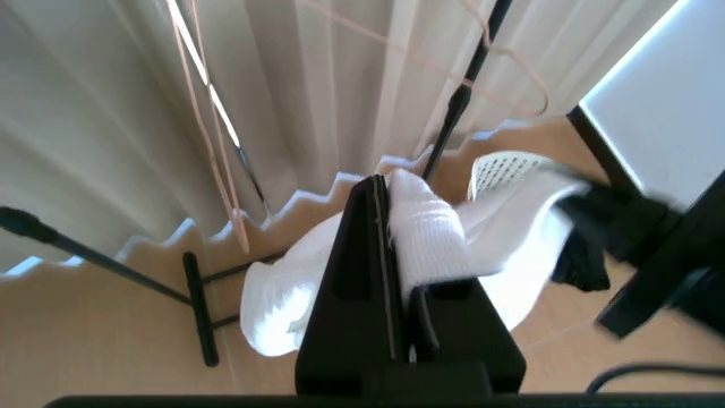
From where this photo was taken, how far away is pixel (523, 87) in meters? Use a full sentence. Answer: Pixel (523, 87) sits 1.33 m from the camera.
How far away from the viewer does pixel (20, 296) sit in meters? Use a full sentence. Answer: The distance from the camera to pixel (20, 296) comes out to 1.27 m.
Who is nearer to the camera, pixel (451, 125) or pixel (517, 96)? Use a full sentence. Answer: Of pixel (451, 125) and pixel (517, 96), the camera is closer to pixel (451, 125).
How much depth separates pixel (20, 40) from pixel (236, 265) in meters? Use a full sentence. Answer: The camera's distance to pixel (236, 265) is greater than its distance to pixel (20, 40) by 0.76 m.
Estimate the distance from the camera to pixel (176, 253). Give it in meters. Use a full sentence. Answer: The z-distance from the camera to pixel (176, 253) is 1.36 m.
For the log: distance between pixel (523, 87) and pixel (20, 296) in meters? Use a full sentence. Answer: A straight line from pixel (523, 87) to pixel (20, 296) would be 1.90 m long.
